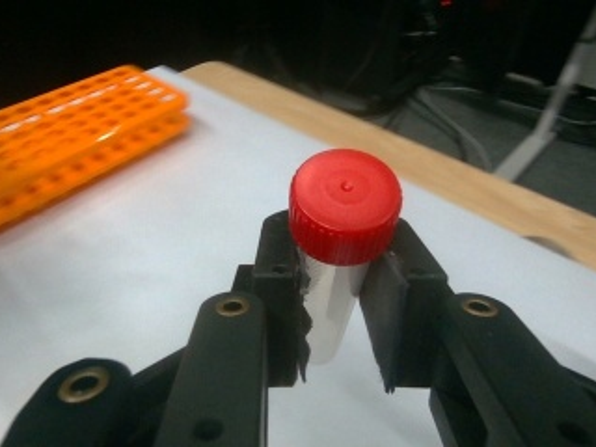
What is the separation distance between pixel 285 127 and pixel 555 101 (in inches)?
54.10

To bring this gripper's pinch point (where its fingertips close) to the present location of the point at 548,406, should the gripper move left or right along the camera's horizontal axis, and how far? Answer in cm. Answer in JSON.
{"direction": "right", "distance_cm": 2.4}

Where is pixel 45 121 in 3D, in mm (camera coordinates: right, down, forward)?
(-248, -100, 391)

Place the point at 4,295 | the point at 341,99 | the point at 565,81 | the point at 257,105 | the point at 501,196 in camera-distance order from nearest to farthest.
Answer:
the point at 4,295 < the point at 501,196 < the point at 257,105 < the point at 565,81 < the point at 341,99

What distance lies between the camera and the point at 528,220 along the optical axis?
394 millimetres

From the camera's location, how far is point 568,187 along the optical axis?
54.39 inches

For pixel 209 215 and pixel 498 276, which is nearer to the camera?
pixel 498 276

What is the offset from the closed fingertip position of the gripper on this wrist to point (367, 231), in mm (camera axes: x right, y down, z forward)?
(6, -5, -37)

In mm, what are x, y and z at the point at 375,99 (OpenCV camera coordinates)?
(313, -503, 1646)

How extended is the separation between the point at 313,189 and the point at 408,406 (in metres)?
0.22

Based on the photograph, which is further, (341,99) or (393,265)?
(341,99)

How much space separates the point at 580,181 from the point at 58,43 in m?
1.61

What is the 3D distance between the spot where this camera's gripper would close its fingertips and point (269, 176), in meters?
0.30

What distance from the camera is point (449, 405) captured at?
0.07m

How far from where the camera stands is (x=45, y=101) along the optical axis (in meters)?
0.42

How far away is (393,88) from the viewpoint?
1678 millimetres

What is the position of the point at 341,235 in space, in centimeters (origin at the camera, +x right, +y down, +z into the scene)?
(0.8, 0.2, 7.5)

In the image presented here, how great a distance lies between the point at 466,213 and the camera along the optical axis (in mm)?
372

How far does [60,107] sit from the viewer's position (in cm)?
41.4

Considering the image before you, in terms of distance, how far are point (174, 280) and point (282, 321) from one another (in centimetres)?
25.5

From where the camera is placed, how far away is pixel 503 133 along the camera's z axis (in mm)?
1624

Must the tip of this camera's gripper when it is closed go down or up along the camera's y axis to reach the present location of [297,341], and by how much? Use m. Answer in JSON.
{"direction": "down", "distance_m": 0.017}

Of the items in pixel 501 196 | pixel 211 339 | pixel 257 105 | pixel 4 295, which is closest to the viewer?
pixel 211 339

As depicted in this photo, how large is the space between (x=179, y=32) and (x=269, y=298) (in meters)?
1.29

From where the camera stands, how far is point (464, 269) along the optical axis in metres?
0.33

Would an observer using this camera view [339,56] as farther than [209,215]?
Yes

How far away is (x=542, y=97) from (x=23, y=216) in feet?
6.74
